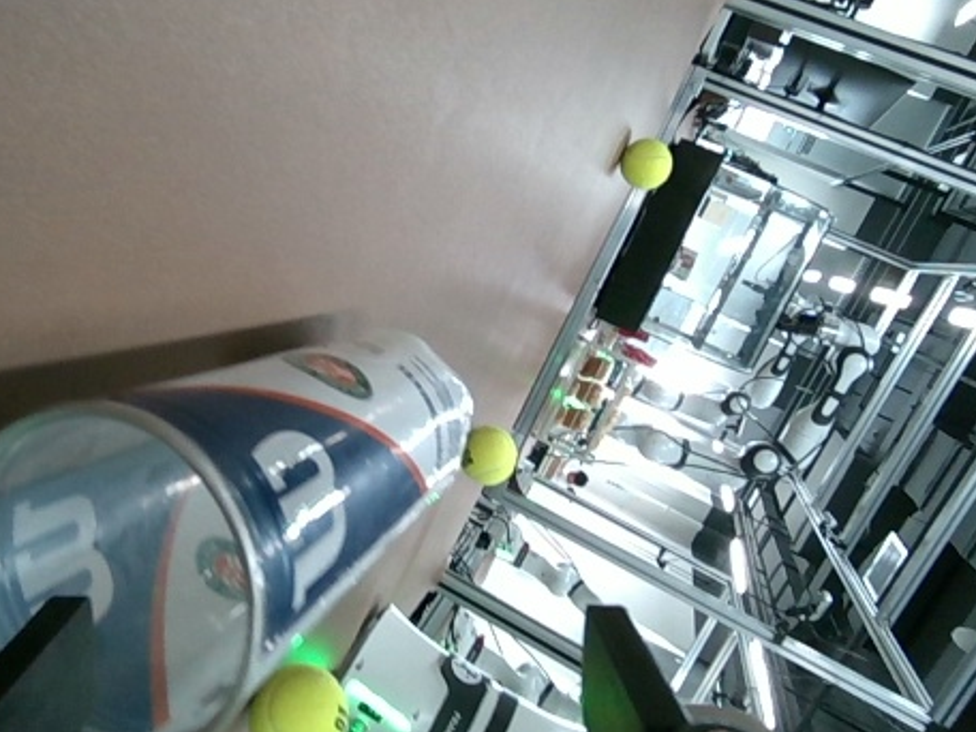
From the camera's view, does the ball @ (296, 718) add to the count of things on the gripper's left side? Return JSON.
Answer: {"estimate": "yes"}
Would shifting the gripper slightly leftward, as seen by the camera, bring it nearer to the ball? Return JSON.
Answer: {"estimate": "yes"}
